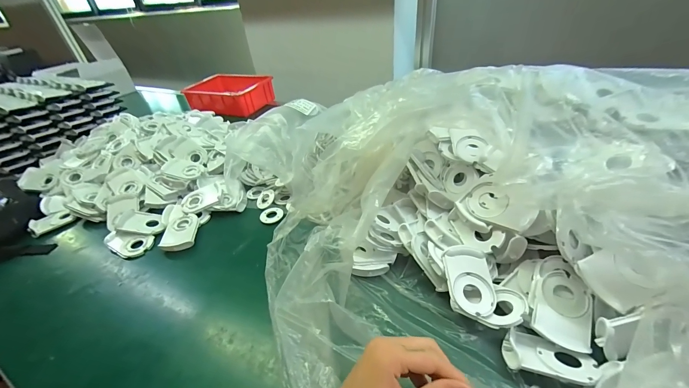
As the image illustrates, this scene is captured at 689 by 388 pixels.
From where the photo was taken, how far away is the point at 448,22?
1.377m

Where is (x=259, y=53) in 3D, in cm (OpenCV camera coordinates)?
(-47.1, -77.4, 160.9)

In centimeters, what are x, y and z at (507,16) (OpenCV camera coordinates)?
(73.5, -80.1, 131.7)

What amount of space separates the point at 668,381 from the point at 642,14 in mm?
2014

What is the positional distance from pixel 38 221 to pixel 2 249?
0.089 metres

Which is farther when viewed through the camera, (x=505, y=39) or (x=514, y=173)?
(x=505, y=39)

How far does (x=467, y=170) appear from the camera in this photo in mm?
474

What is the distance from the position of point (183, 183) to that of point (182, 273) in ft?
0.702

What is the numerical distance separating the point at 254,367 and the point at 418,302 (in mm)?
219

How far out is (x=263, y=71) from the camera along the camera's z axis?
1.667 metres

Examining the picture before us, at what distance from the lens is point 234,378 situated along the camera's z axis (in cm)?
33.9

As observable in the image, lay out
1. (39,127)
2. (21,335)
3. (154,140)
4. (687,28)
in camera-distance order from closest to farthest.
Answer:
(21,335)
(154,140)
(39,127)
(687,28)

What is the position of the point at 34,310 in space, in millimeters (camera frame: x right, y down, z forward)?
(-464, 174, 436)

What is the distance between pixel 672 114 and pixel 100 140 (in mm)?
1136

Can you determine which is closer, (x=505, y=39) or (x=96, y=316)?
(x=96, y=316)

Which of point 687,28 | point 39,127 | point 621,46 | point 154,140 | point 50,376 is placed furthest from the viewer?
point 621,46

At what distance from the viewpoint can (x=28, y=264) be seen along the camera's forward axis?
518mm

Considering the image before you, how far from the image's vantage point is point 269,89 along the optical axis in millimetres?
1143

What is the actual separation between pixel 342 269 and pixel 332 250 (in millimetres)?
28

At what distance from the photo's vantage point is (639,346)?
10.41 inches

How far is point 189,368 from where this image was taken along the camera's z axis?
0.349 metres

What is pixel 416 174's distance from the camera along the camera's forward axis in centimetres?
47.6

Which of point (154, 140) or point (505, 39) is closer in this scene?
point (154, 140)
